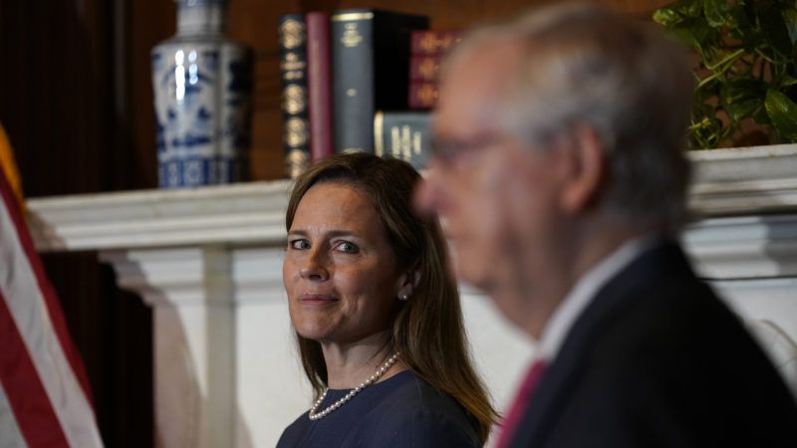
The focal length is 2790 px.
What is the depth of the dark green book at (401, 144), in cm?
513.7
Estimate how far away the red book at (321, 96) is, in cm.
538.3
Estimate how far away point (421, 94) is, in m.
5.187
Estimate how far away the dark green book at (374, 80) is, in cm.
532.8
